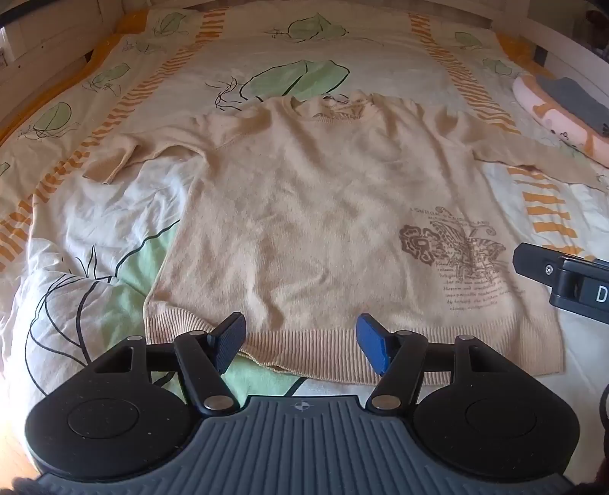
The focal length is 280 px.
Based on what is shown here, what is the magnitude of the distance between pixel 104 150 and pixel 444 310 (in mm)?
623

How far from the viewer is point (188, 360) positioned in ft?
0.26

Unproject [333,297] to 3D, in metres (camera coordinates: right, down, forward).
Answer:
(0.027, 0.036, 0.235)

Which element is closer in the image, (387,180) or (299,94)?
(387,180)

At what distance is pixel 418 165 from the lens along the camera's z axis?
0.34 meters

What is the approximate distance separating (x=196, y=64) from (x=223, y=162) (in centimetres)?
57.7

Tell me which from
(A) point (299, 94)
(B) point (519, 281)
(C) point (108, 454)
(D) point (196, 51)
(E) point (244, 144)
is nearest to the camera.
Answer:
(C) point (108, 454)

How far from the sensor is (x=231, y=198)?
0.32 meters

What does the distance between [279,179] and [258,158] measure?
0.196 feet

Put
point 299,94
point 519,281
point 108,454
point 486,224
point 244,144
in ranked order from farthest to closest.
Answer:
point 299,94, point 244,144, point 486,224, point 519,281, point 108,454

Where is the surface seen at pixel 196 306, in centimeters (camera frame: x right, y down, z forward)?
(-9.6, 4.7, 24.5)

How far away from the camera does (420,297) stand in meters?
0.23

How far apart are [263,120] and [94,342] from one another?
39.2 centimetres

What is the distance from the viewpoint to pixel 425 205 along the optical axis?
11.57 inches

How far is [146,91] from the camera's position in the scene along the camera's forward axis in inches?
23.65

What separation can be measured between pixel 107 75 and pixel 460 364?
3.533ft

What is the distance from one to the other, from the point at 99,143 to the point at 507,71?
123.2 cm

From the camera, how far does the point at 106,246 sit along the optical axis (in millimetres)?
294

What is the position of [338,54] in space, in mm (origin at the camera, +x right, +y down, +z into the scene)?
(102, -551, 637)

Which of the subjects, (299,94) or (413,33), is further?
(413,33)

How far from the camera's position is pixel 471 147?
0.34 meters

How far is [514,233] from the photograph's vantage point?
266mm

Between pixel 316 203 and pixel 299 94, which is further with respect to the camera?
pixel 299 94
